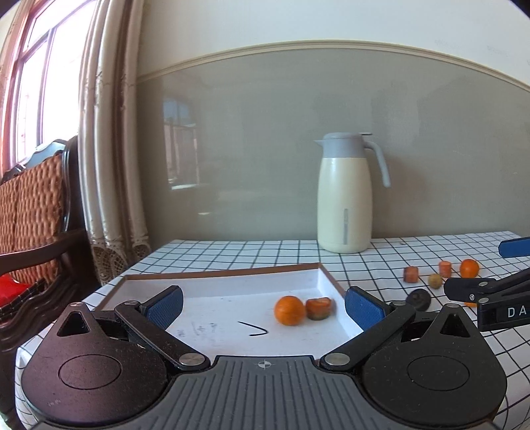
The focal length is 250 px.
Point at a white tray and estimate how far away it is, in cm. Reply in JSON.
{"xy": [218, 299], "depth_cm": 38.2}
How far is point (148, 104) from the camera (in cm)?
67.0
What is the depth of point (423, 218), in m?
0.617
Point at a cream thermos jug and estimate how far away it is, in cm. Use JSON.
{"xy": [344, 185], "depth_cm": 51.1}
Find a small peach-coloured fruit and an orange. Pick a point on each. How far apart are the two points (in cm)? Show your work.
Small peach-coloured fruit: at (317, 308), depth: about 31.4 cm
Orange: at (290, 309), depth: about 29.8 cm
Difference across the image: about 3.9 cm
Depth difference = 31.4 - 29.8 = 1.6 cm
Total distance = sqrt(difference across the image^2 + depth difference^2) = sqrt(3.9^2 + 1.6^2) = 4.2 cm
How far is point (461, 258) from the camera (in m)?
0.439
